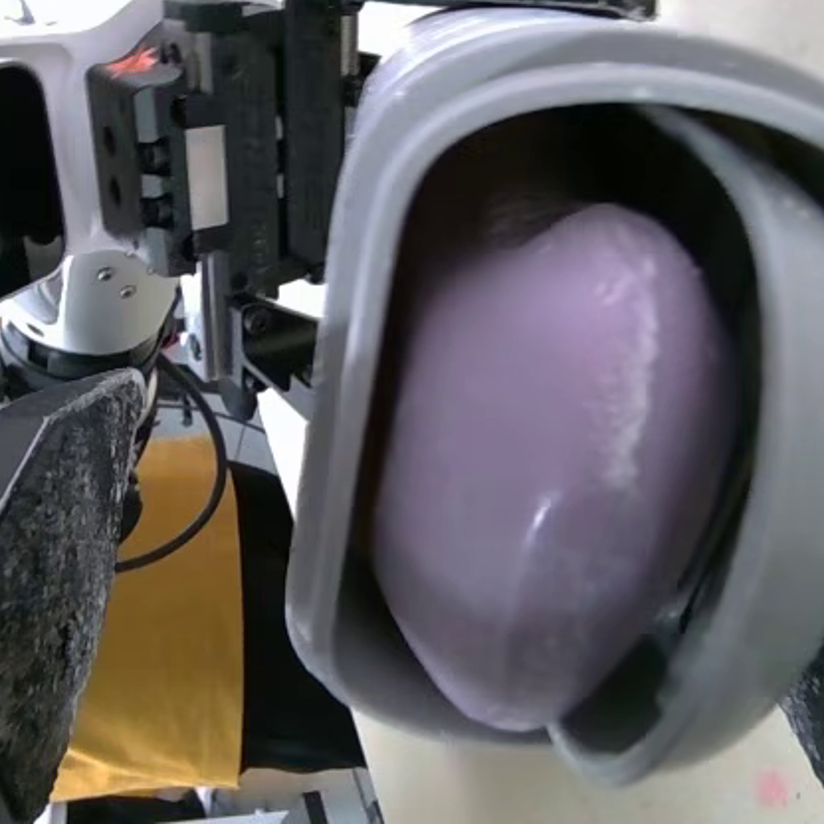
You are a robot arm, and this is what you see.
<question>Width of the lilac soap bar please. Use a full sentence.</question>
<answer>From the image, the width of the lilac soap bar is estimated at 0.025 meters.</answer>
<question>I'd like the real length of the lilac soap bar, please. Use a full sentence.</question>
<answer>Judging from the image, the lilac soap bar is about 0.042 meters long.</answer>
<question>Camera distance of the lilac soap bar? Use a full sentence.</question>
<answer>The distance from the camera to the lilac soap bar is 0.056 meters.</answer>
